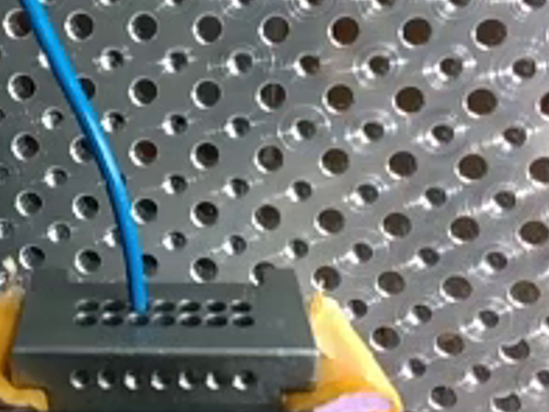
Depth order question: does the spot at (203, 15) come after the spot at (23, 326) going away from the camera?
yes
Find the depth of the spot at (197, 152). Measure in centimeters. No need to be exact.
27 cm or so.
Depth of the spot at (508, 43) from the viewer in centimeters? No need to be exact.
Estimated at 25 cm.
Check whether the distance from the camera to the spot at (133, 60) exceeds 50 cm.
no
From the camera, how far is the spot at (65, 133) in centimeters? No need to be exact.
27 cm or so.
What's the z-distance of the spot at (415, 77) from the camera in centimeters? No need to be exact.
I'd say 26 cm.
